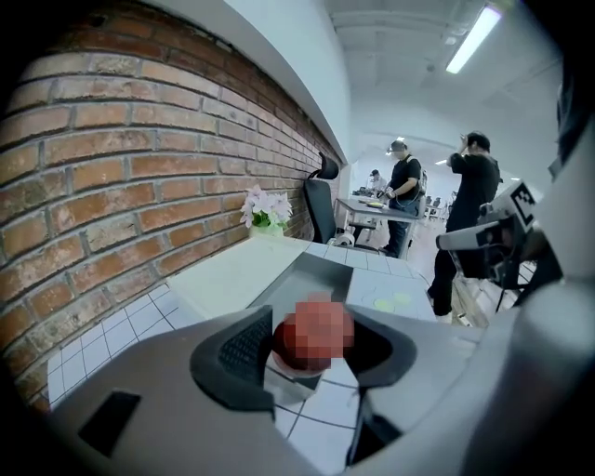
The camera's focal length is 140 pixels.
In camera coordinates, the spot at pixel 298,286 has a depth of thirty centimetres.
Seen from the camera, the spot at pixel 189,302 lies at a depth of fifteen centimetres.
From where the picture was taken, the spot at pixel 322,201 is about one hundred one centimetres away.
